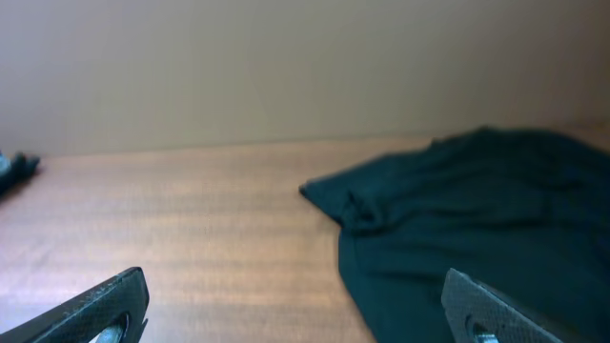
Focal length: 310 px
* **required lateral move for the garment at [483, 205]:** right
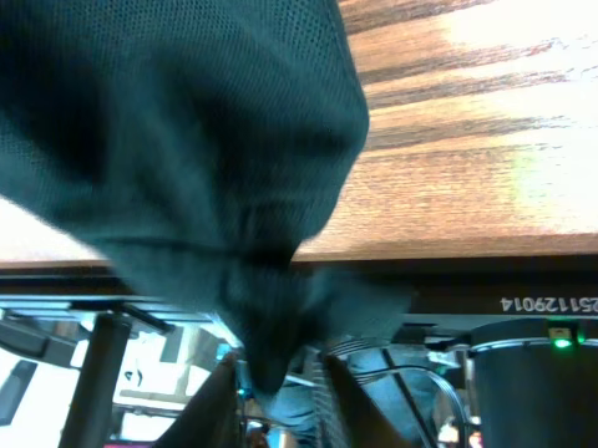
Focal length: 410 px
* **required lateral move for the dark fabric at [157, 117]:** left
